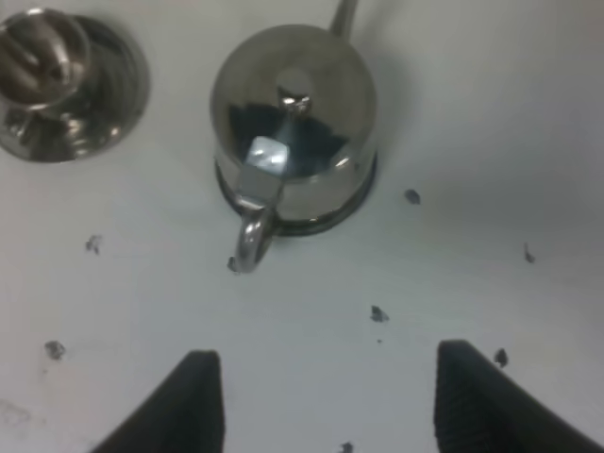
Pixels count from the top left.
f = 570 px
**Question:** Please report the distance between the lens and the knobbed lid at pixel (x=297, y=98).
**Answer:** 23.8 cm

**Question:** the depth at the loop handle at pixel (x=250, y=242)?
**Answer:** 26.0 cm

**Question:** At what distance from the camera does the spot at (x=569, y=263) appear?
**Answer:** 32.7 cm

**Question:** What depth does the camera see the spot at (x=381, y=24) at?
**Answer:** 35.5 cm

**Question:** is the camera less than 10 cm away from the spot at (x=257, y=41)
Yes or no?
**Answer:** no

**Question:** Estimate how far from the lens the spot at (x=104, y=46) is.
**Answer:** 34.0 cm

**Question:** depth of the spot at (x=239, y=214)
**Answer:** 33.2 cm

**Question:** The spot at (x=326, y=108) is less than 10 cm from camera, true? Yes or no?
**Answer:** no

